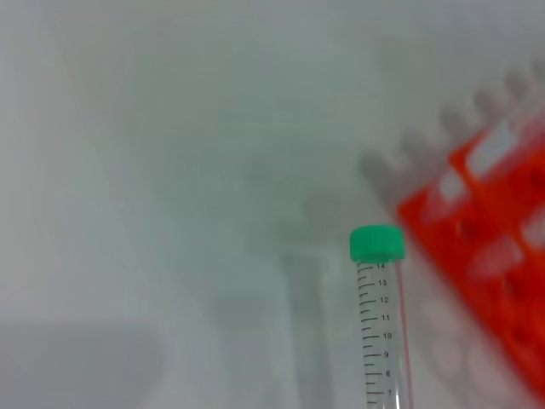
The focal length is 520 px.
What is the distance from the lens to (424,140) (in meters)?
0.317

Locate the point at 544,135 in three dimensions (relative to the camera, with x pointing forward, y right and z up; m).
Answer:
(0.209, 0.111, 0.028)

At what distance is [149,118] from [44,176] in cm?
5.9

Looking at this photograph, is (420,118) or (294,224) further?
(420,118)

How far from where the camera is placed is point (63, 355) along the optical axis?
19.8cm

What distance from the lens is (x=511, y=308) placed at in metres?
0.263

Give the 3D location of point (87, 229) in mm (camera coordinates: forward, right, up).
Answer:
(225, -77, -10)

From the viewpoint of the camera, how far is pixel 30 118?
0.243 m

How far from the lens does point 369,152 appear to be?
29.8 cm

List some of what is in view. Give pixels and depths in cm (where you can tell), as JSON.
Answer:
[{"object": "test tube", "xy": [381, 324]}, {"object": "rack", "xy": [502, 256], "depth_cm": 23.9}]

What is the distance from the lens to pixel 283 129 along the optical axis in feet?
0.940

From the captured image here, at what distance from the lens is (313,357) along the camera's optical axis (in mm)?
229

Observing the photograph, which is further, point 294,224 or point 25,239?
point 294,224

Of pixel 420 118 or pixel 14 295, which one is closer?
pixel 14 295

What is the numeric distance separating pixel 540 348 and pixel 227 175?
0.175m

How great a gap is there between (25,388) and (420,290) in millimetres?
182

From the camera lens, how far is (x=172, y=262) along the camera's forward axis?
230 millimetres

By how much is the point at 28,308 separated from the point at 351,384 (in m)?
0.137
